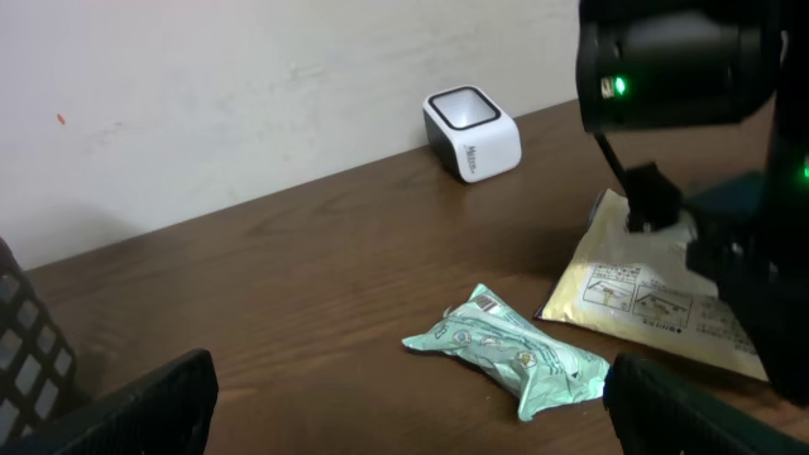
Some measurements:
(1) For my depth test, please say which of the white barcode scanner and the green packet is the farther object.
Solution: The white barcode scanner.
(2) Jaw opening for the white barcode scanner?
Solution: 11 centimeters.
